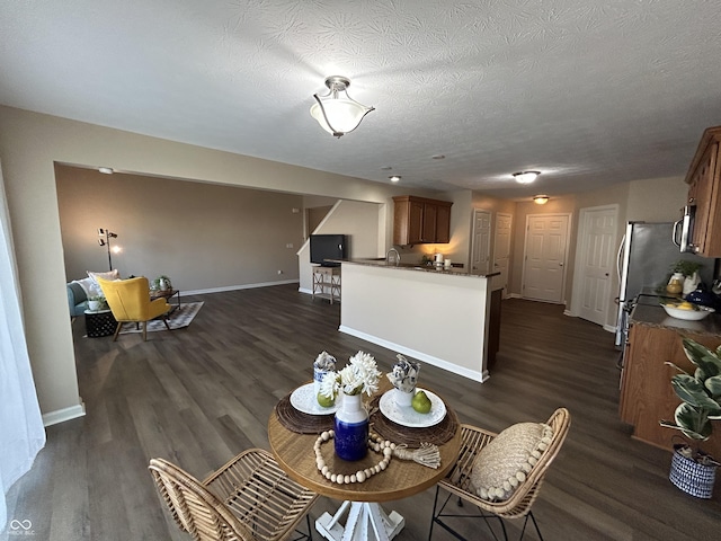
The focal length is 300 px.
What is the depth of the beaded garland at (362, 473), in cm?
112.5
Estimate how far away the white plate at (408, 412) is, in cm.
140.2
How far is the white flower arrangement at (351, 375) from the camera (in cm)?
113.2
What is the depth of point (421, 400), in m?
1.398
